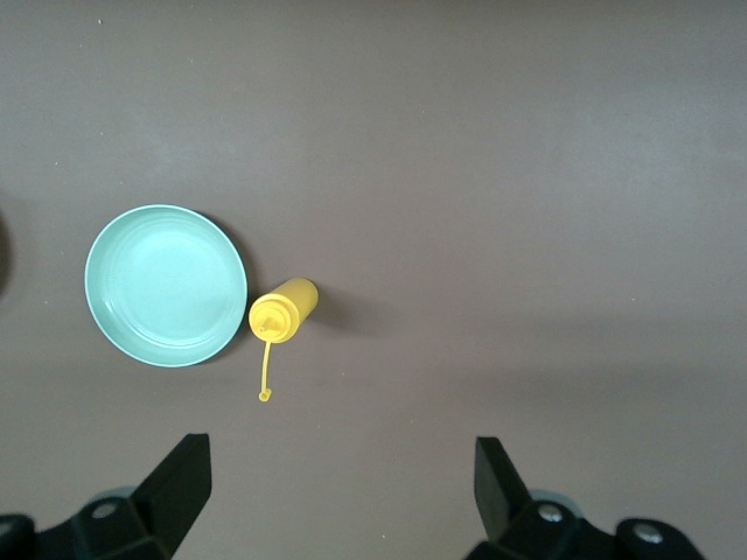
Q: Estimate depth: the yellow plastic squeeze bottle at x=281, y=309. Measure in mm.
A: 412
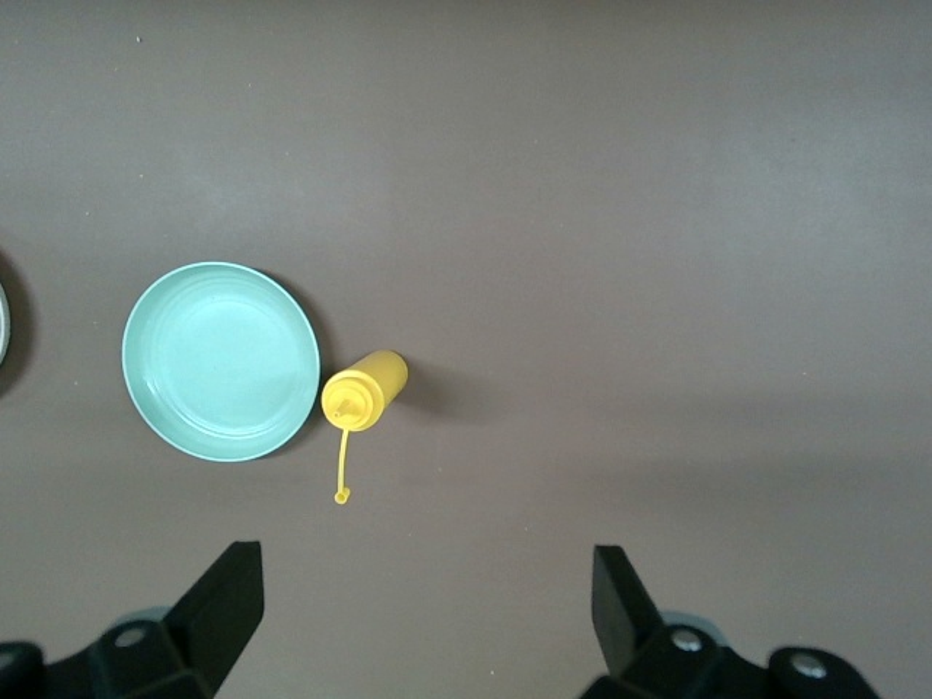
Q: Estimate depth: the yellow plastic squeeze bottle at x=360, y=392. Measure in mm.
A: 415
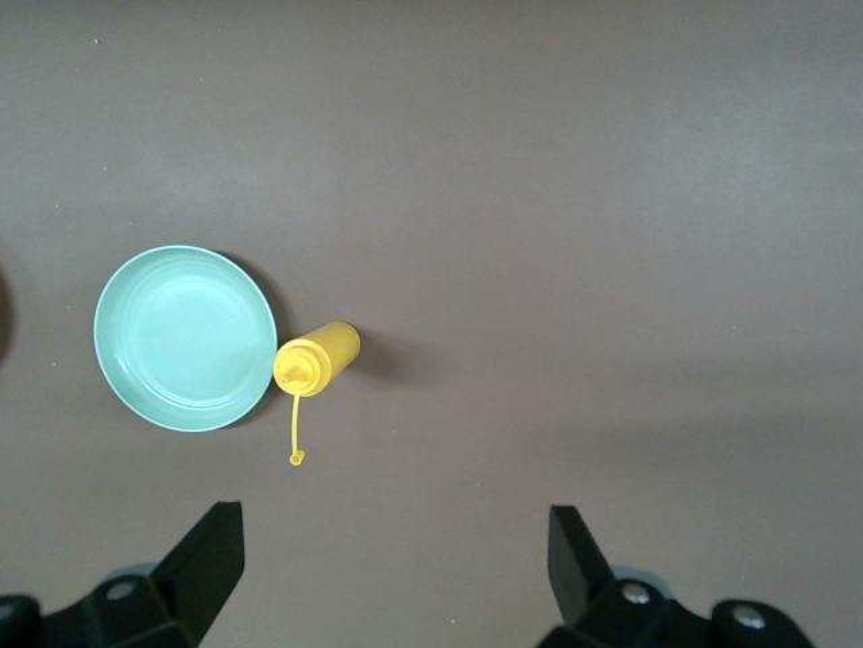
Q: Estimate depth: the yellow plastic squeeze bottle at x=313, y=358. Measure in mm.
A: 411
